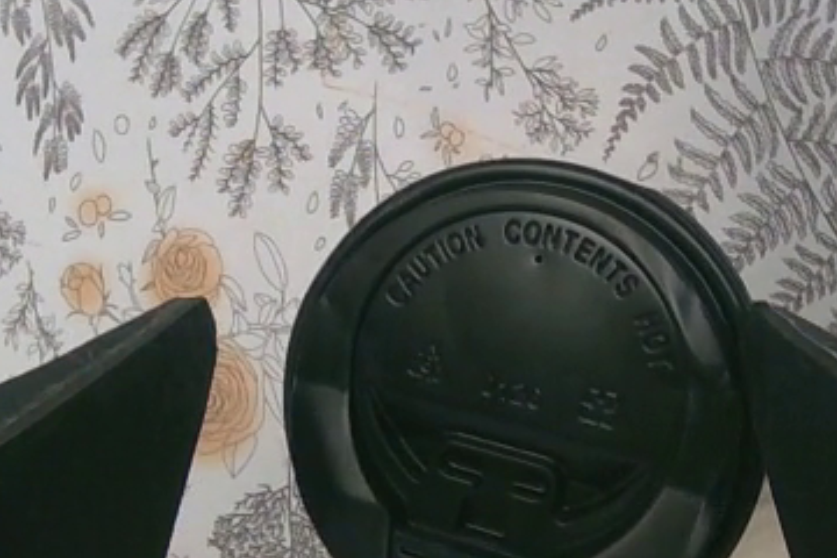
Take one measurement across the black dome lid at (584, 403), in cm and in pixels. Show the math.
Real size ≈ 7.7 cm
Opposite edges: (289, 429), (746, 390)
Size in the image = √((746 - 289)² + (429 - 390)²) = 459 px
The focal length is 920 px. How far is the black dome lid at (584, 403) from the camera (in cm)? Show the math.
Distance from the camera = focal length × real size / size in the image = 920 × 7.7 / 459 = 15.4 cm
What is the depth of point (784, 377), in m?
0.131
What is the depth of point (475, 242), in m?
0.149
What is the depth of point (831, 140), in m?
0.256
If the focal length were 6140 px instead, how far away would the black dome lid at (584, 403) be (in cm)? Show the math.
Distance from the camera = focal length × real size / size in the image = 6140 × 7.7 / 459 = 103.0 cm
